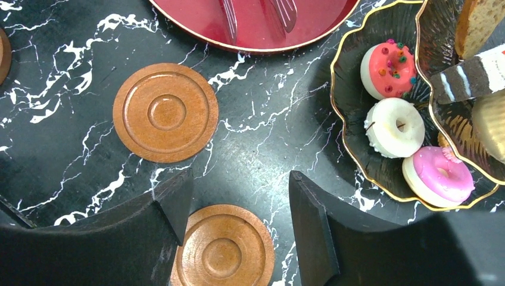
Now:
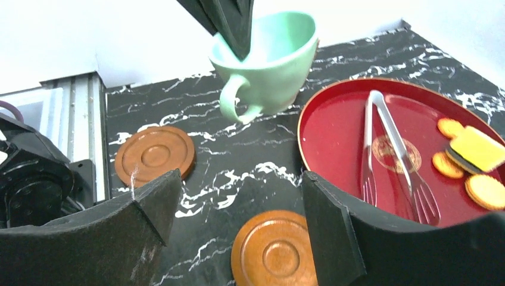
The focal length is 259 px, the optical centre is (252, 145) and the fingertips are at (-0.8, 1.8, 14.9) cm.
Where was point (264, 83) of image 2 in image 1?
out of view
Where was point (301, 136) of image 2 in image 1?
out of view
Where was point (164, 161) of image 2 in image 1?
out of view
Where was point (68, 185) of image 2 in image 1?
out of view
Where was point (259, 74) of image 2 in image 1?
out of view
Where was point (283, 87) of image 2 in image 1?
out of view
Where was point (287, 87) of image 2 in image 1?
out of view
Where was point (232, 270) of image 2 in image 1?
[125, 145]
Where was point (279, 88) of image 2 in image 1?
out of view
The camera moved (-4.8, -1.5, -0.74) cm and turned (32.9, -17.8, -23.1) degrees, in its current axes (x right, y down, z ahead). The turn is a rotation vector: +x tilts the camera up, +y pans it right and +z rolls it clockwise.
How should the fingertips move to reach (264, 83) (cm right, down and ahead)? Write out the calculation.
Match in image 1: out of view, so can't triangulate
Estimated depth ≈ 17.7 cm
Right of the camera = (x - centre x) * depth / focal length = (264 - 252) * 17.7 / 259 = 0.8 cm
Down from the camera = (y - centre y) * depth / focal length = (83 - 145) * 17.7 / 259 = -4.2 cm
Offset = (right, down, depth) - fingertips = (0.8, -4.2, 17.7) - (-0.8, 1.8, 14.9) = (1.6, -6.0, 2.8) cm
Between the fingers? no
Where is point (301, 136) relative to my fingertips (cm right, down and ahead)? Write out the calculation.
Match in image 1: out of view, so can't triangulate
Estimated depth ≈ 39.1 cm
Right of the camera = (x - centre x) * depth / focal length = (301 - 252) * 39.1 / 259 = 7.4 cm
Down from the camera = (y - centre y) * depth / focal length = (136 - 145) * 39.1 / 259 = -1.4 cm
Offset = (right, down, depth) - fingertips = (7.4, -1.4, 39.1) - (-0.8, 1.8, 14.9) = (8.2, -3.2, 24.2) cm
Between the fingers? no
